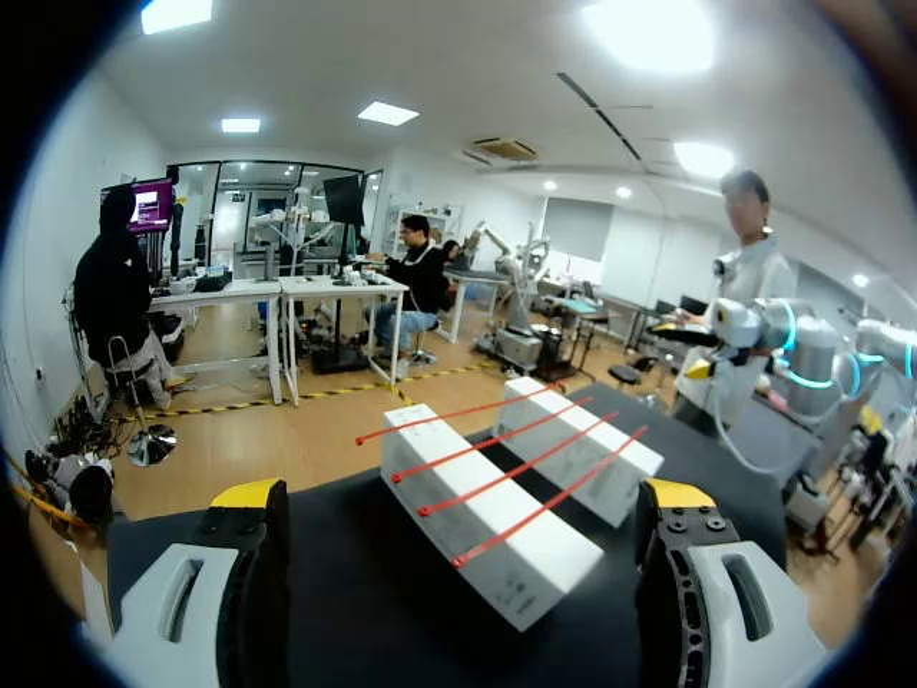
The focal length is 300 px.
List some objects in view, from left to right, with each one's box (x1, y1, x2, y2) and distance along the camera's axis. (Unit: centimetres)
- white table: [149, 280, 282, 404]; 133.7 cm
- white table: [278, 275, 408, 406]; 158.2 cm
- computer monitor: [322, 175, 364, 228]; 176.1 cm
- white cardboard box: [381, 404, 602, 631]; 19.4 cm
- black stool: [410, 318, 441, 366]; 265.4 cm
- white table: [436, 271, 509, 344]; 299.7 cm
- white cardboard box: [493, 377, 663, 527]; 35.7 cm
- black stool: [608, 357, 658, 388]; 218.8 cm
- computer monitor: [679, 295, 708, 315]; 344.4 cm

